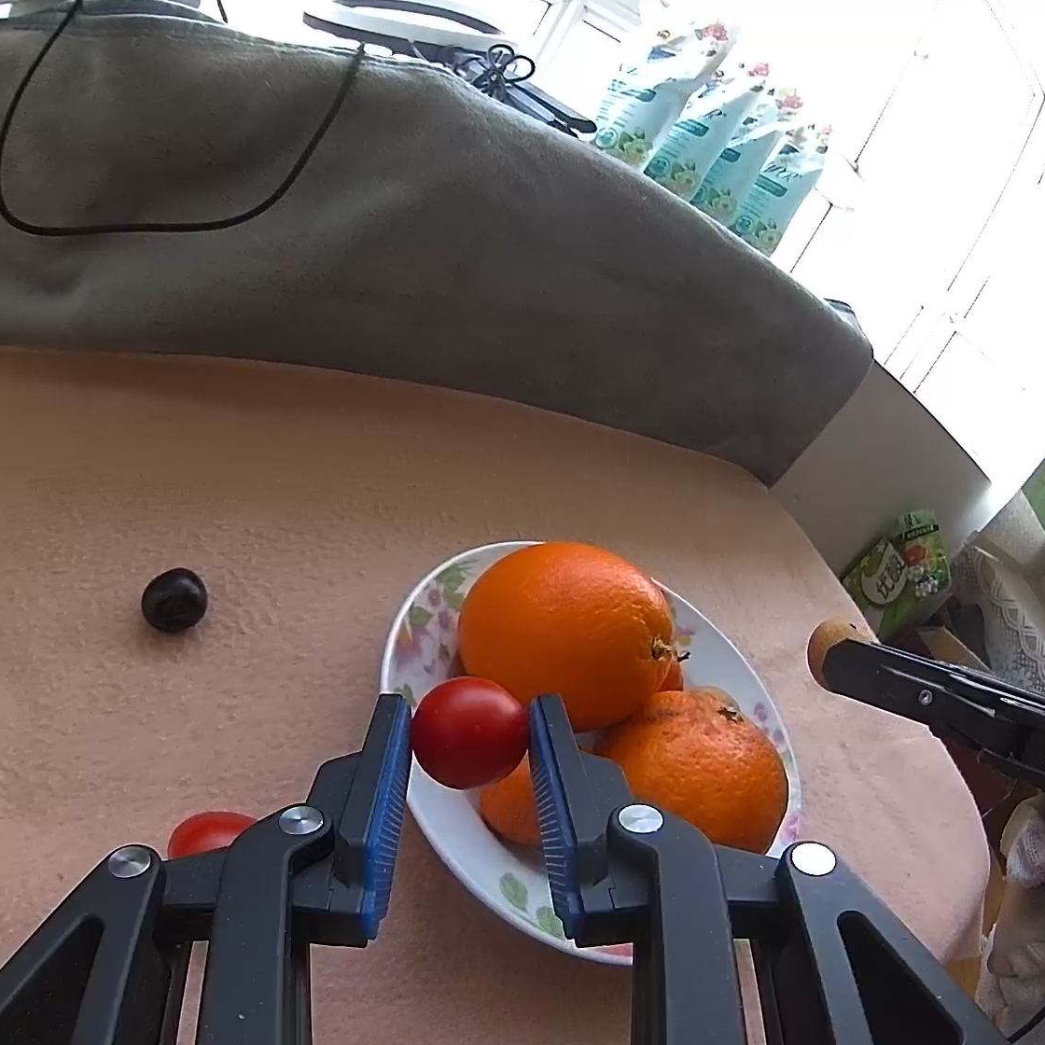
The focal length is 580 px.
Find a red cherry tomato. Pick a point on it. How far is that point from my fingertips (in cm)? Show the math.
Where the fingertips would meet: pixel (470, 713), depth ≈ 13.1 cm
Red cherry tomato: pixel (468, 732), depth ≈ 11.3 cm
Ahead = object depth − fingertip depth = 11.3 − 13.1 = -1.8 cm
Right of the fingertips ≈ 0.0 cm
Down from the fingertips ≈ -0.1 cm
Distance = √(ahead² + right² + down²) = √((-1.8)² + 0.0² + (-0.1)²) = 1.8 cm
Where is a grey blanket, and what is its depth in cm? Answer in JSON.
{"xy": [296, 224], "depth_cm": 23.4}
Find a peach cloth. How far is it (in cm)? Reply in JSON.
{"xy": [16, 690], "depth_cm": 14.0}
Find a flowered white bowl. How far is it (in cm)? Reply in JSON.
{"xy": [422, 620], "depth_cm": 19.9}
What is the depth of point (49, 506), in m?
0.190
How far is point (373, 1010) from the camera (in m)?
0.121
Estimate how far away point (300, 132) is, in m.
0.206
